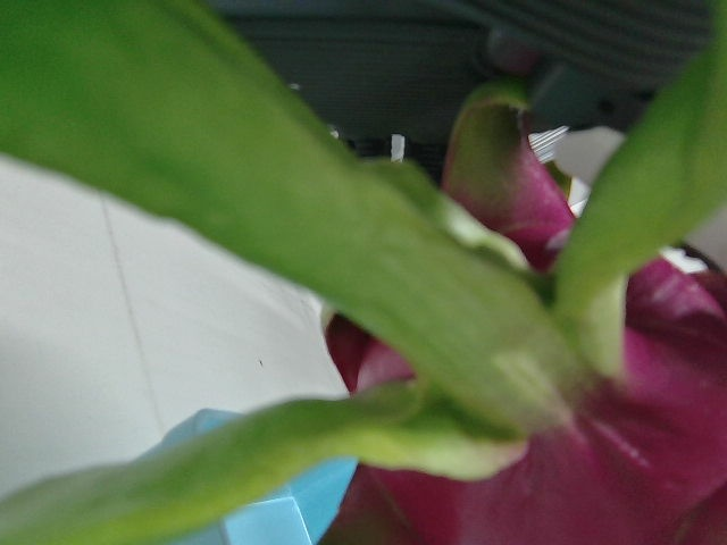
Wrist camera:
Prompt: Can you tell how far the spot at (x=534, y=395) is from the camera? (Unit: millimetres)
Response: 77 millimetres

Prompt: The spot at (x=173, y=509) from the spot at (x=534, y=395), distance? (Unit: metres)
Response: 0.056 metres

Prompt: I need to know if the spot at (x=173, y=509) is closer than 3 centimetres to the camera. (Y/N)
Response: N

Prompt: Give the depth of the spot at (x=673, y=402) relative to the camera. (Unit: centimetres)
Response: 7.6 centimetres

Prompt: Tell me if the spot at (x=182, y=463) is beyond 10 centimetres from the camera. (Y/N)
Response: N

